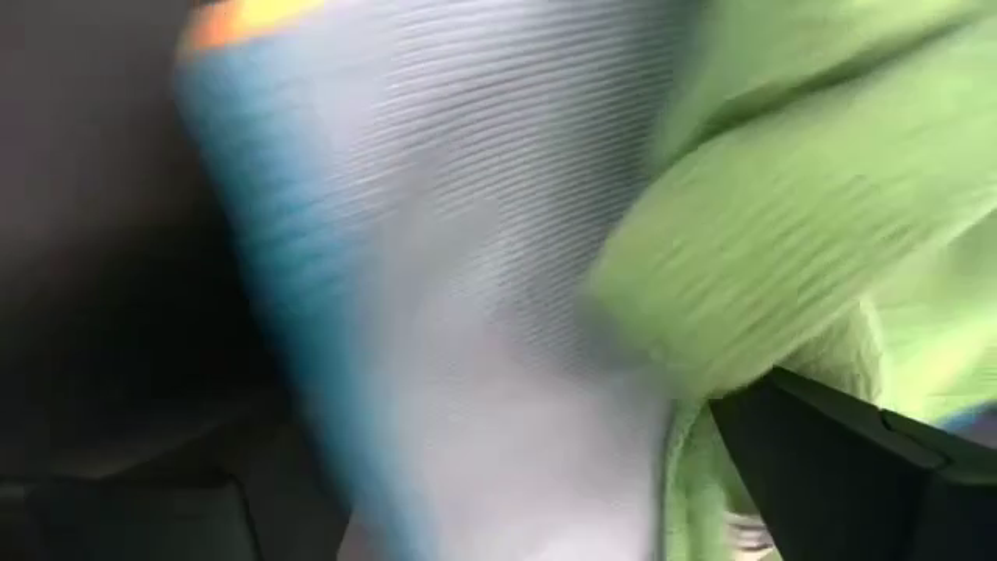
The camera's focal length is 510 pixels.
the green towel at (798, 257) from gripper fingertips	5.3 centimeters
